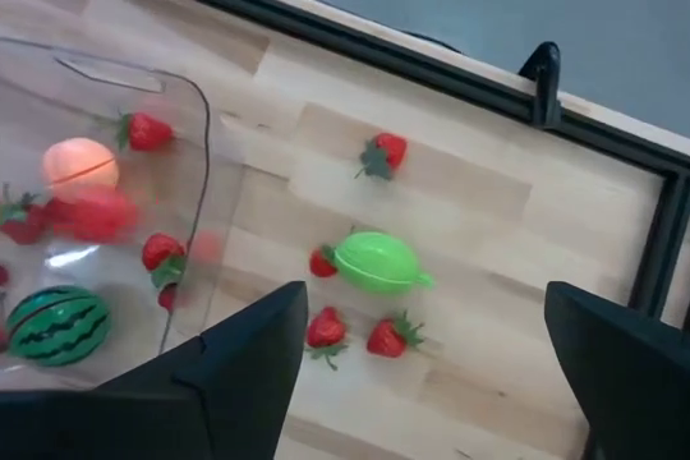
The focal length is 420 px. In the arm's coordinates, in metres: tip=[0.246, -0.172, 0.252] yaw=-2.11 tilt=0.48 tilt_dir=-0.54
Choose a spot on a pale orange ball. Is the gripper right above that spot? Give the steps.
Pale orange ball: pixel (78, 162)
Going straight down, the gripper lands at: (412, 287)
Gap right in the picture ≈ -0.263 m
Gap up in the picture ≈ 0.098 m
Picture right, in the arm's axes = (cos(yaw), sin(yaw)) = (cos(-2.11), sin(-2.11)) = (-0.513, -0.858)
Picture up, in the arm's axes = (-sin(yaw), cos(yaw)) = (0.858, -0.513)
Move = gap right × picture right + gap up × picture up = -0.263 × (-0.513, -0.858) + 0.098 × (0.858, -0.513) = (0.219, 0.175) m
New position = tip + move = (0.246, -0.172) + (0.219, 0.175) = (0.465, 0.003) m
Length of the move = √(0.219² + 0.175²) = 0.280 m
Lined up (within 0.02 m)? 0.280 ≥ 0.02, so no
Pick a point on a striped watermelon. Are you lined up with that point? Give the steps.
Striped watermelon: pixel (56, 323)
Going straight down, the gripper lands at: (412, 287)
Gap right in the picture ≈ -0.260 m
Gap up in the picture ≈ -0.026 m
Picture right, in the arm's axes = (cos(yaw), sin(yaw)) = (cos(-2.11), sin(-2.11)) = (-0.513, -0.858)
Picture up, in the arm's axes = (-sin(yaw), cos(yaw)) = (0.858, -0.513)
Move = gap right × picture right + gap up × picture up = -0.260 × (-0.513, -0.858) + (-0.026) × (0.858, -0.513) = (0.111, 0.236) m
New position = tip + move = (0.246, -0.172) + (0.111, 0.236) = (0.357, 0.064) m
Length of the move = √(0.111² + 0.236²) = 0.261 m
Lined up (within 0.02 m)? 0.261 ≥ 0.02, so no
